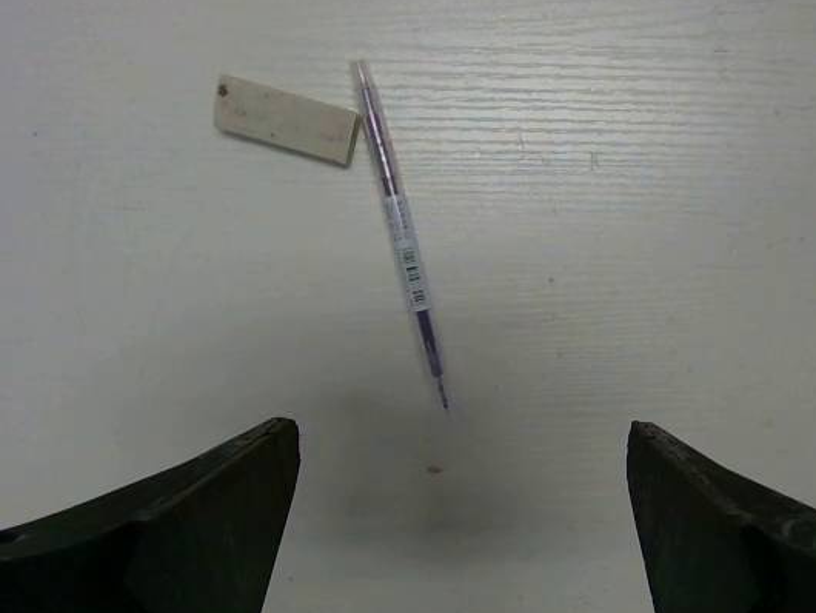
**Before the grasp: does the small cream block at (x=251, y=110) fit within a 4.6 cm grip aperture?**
Yes.

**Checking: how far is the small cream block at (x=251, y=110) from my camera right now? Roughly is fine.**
Approx. 23 cm.

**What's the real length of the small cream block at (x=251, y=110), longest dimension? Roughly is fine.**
Approx. 6 cm.

